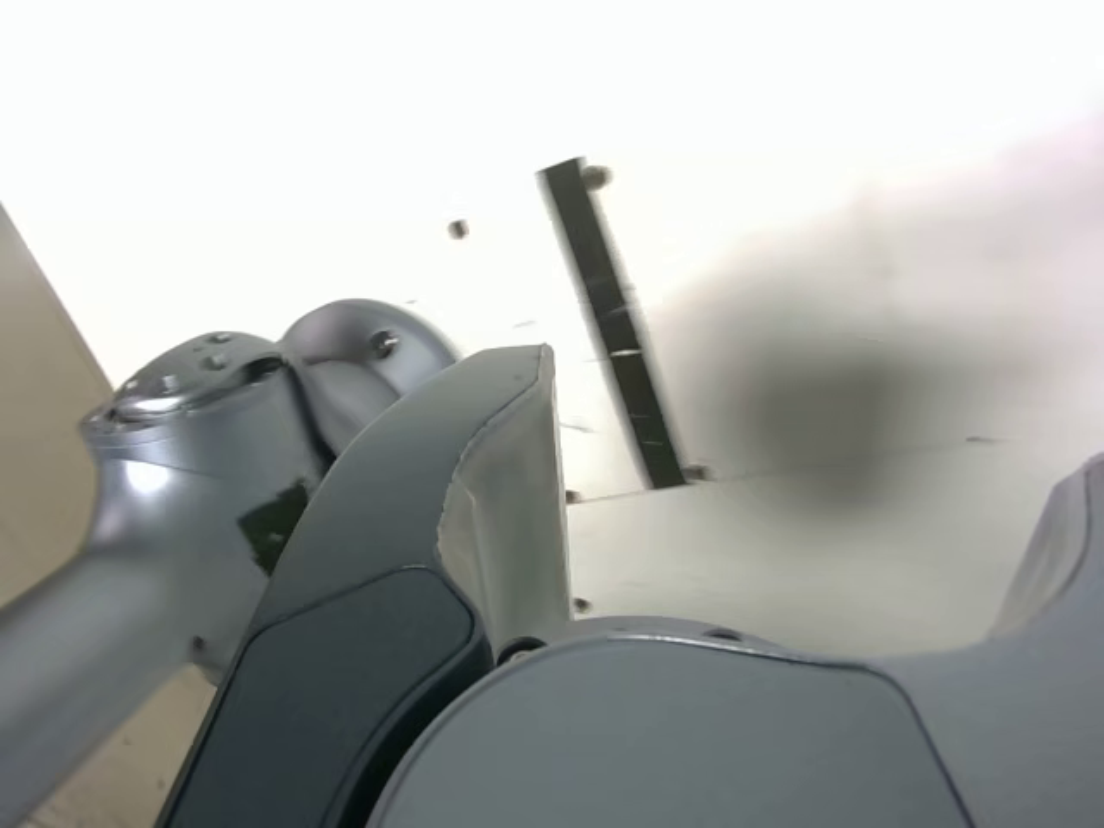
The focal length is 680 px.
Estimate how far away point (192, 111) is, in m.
0.29
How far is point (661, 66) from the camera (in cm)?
23.8
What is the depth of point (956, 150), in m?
0.23
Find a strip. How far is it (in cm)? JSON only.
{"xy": [613, 328], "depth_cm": 28.6}
